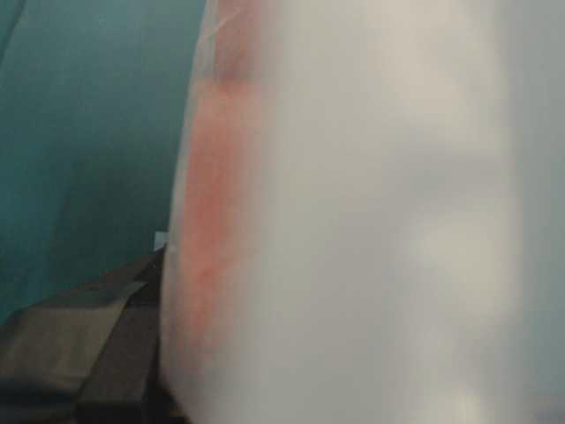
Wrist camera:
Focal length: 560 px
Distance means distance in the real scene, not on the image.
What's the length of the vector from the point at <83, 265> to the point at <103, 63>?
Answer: 0.076 metres
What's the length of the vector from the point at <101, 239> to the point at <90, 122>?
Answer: 0.044 metres
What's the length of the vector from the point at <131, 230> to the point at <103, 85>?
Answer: 0.056 metres
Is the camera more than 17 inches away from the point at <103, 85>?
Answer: Nope
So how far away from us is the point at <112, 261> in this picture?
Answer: 0.180 metres
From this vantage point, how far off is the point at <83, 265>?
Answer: 0.179 metres
